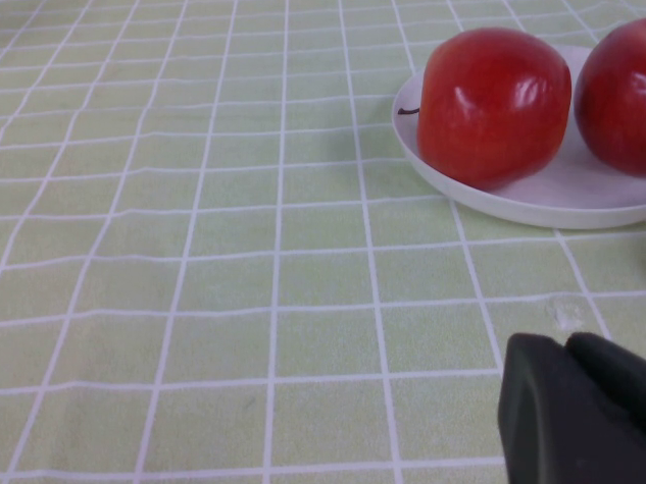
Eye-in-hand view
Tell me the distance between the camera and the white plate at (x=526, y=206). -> 307 mm
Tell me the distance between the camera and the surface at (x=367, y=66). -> 469 mm
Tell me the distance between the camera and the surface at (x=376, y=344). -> 273 mm
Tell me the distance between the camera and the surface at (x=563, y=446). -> 74 mm
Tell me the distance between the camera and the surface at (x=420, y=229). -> 328 mm
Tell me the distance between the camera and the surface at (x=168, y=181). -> 373 mm
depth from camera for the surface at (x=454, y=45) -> 311 mm
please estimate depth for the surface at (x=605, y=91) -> 320 mm
